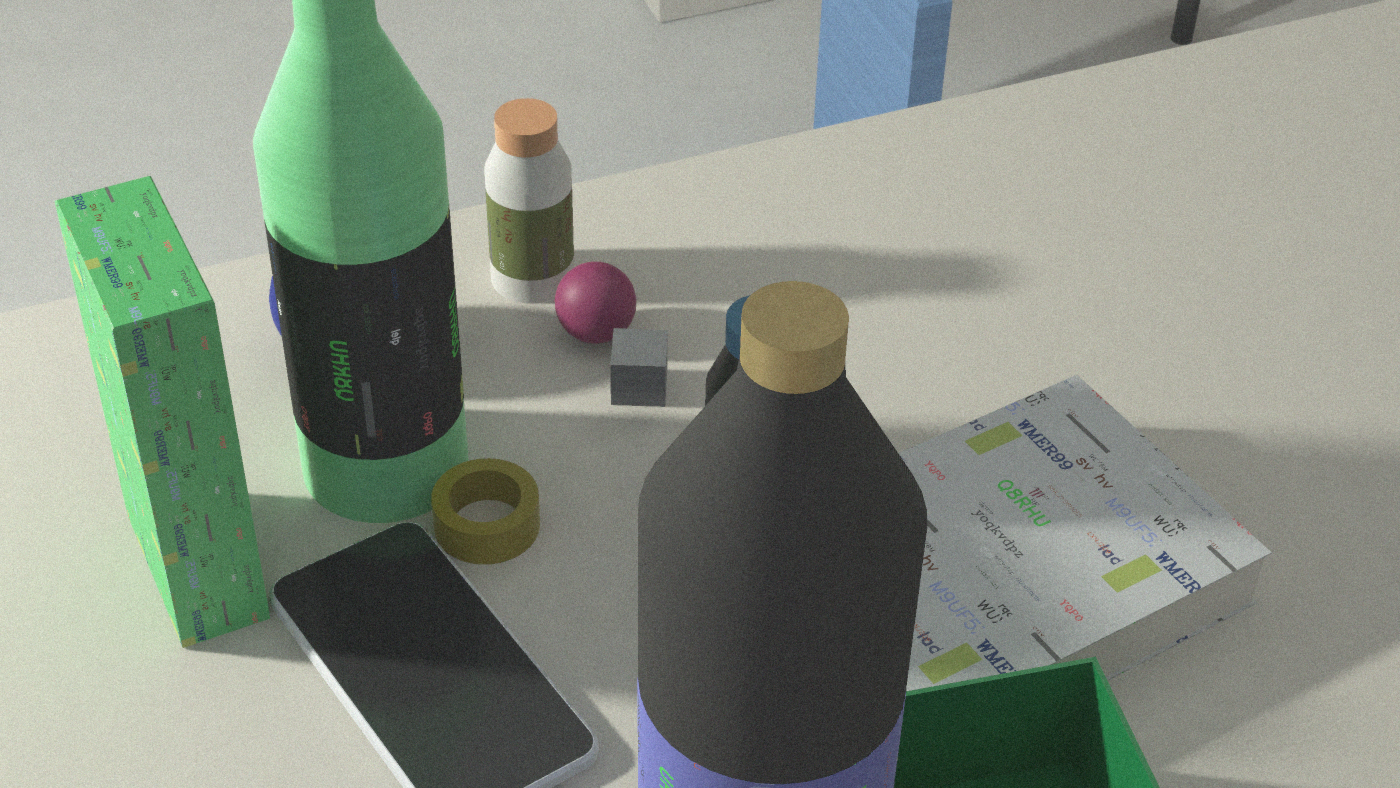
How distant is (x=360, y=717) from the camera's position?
880 mm

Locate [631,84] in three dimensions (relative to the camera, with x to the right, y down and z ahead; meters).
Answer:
(-0.086, -0.389, 2.717)

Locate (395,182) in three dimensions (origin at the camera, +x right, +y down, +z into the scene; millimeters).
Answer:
(-119, -83, 848)

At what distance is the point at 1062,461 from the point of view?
3.149 ft

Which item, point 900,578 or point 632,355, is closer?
point 900,578

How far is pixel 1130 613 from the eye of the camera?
2.936ft

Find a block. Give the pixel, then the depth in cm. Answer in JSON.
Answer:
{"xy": [639, 367], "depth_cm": 101.2}

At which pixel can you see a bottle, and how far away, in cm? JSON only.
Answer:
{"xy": [778, 571], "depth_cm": 62.1}

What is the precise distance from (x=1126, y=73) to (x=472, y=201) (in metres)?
1.395

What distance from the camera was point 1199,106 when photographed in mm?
1218

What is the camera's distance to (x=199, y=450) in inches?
33.39

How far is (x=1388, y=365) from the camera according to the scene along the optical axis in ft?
3.479

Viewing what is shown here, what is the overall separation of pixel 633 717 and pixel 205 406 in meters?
0.216

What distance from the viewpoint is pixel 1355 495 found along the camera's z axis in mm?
994

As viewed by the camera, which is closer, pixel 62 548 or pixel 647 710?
pixel 647 710

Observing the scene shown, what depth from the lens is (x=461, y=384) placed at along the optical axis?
96.1 cm

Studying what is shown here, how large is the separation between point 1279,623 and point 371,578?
1.290 ft

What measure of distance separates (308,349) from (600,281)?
177 mm

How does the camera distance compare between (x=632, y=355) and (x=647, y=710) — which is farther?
(x=632, y=355)
